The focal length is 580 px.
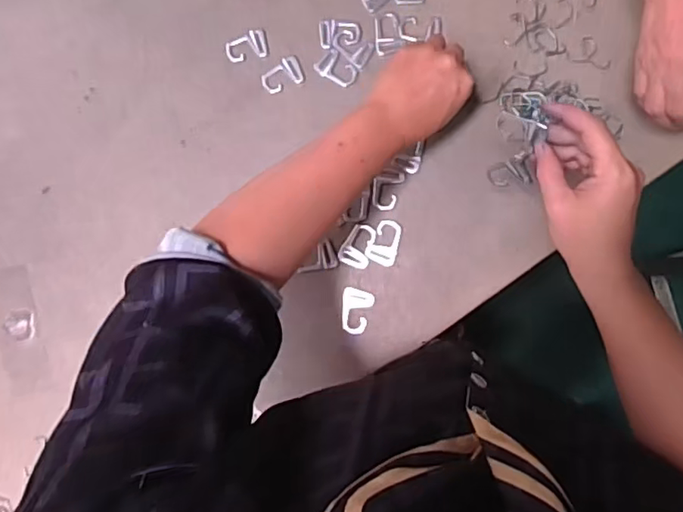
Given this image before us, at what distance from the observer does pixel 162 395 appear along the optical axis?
0.987 ft

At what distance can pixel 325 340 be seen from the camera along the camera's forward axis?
583 mm

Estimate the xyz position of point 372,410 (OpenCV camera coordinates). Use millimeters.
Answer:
(19, 94, 355)

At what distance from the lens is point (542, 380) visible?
1.33m

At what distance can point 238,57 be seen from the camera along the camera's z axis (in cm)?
61.1

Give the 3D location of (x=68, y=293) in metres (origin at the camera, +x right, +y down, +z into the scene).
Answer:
(-0.280, 0.039, 0.625)

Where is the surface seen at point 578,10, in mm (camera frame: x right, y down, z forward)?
(239, -247, 565)

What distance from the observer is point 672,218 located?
1480 mm

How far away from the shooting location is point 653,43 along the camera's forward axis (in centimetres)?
47.5

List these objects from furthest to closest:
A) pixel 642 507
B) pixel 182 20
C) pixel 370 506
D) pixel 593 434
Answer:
1. pixel 182 20
2. pixel 593 434
3. pixel 642 507
4. pixel 370 506

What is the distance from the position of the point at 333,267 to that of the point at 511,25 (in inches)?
11.89

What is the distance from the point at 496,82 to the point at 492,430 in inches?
14.97

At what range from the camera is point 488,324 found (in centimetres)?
137.0

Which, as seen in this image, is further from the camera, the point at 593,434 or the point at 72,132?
the point at 72,132

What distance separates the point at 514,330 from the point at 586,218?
1.01 metres

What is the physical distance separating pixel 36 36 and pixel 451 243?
49.2cm

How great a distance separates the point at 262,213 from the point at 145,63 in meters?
0.30

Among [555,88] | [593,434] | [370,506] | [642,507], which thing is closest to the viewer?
[370,506]

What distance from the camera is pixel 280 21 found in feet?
1.99

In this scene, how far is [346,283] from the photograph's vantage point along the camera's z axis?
582 mm

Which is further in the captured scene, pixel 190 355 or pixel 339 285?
pixel 339 285

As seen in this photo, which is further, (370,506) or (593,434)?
(593,434)

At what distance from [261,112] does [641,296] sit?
406mm
